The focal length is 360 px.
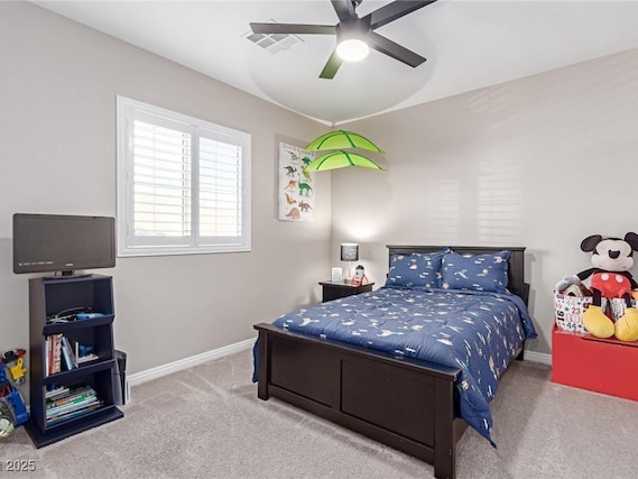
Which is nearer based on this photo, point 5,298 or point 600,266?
point 5,298

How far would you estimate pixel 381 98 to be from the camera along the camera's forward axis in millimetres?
4045

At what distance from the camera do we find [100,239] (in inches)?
99.7

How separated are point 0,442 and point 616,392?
13.6ft

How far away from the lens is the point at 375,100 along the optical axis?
411 cm

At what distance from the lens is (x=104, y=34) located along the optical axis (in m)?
2.84

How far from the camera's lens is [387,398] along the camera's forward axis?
201 cm

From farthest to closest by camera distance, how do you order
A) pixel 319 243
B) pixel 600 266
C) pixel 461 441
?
pixel 319 243 > pixel 600 266 > pixel 461 441

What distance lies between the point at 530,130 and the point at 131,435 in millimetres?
4165

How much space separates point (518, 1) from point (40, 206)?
3547 mm

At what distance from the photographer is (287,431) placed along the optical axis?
2236mm

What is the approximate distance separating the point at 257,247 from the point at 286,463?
8.01 feet

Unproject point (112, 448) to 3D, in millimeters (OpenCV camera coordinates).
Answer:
(-1196, 1213, 2120)

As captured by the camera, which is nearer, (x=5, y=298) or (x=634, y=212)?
(x=5, y=298)

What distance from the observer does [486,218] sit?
3748mm

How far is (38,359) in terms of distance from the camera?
7.44 ft

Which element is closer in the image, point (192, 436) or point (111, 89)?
point (192, 436)

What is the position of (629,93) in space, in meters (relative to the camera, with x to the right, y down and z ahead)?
(2.68, -1.26, 3.00)

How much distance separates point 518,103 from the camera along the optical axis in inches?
139

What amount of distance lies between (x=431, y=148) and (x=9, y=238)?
391 centimetres

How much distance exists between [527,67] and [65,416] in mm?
4627

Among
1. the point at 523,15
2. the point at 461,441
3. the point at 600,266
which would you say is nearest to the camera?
the point at 461,441

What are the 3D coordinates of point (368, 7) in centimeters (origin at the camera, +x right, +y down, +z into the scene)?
(34, -160, 245)
